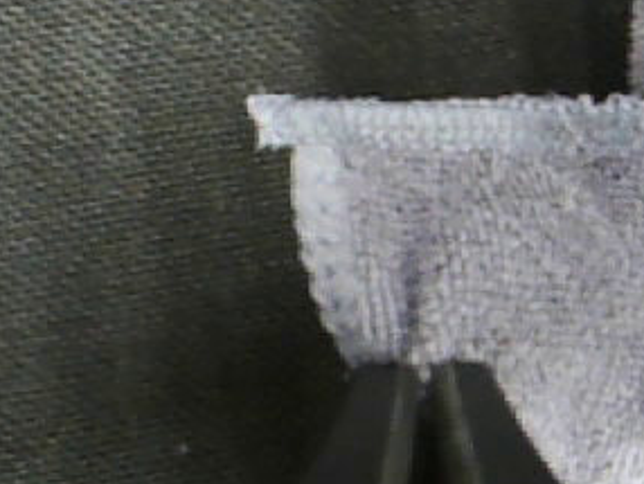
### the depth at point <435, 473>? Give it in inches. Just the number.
4.0

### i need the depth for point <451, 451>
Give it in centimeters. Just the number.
9.7

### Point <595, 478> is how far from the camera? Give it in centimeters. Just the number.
15.3

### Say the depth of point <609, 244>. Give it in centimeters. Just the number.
15.0

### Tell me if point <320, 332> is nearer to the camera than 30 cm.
Yep.

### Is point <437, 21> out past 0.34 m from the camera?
Nope.

